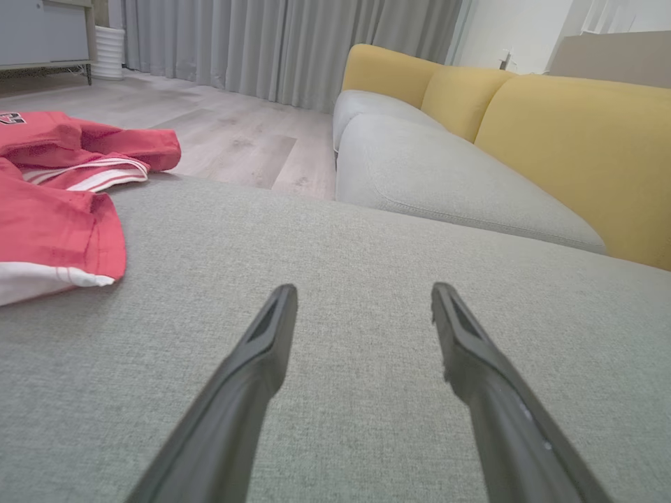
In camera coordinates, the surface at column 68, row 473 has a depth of 14.1 centimeters.
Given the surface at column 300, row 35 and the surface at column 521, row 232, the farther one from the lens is the surface at column 300, row 35.
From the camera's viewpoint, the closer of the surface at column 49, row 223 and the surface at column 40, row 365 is the surface at column 40, row 365.
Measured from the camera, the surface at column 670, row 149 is 63.9 centimeters away.
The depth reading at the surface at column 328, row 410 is 18.0 centimeters.
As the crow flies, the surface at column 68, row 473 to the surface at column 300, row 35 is 382.3 centimeters.
